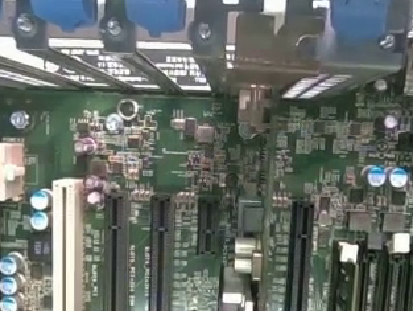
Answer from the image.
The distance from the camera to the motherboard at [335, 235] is 9.0 in.
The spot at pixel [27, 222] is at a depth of 9.2 in.
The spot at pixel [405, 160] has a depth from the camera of 8.8 in.
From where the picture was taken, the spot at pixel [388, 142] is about 8.9 in away.
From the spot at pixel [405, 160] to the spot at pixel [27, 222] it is 6.7 in.
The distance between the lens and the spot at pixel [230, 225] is 9.0 in.
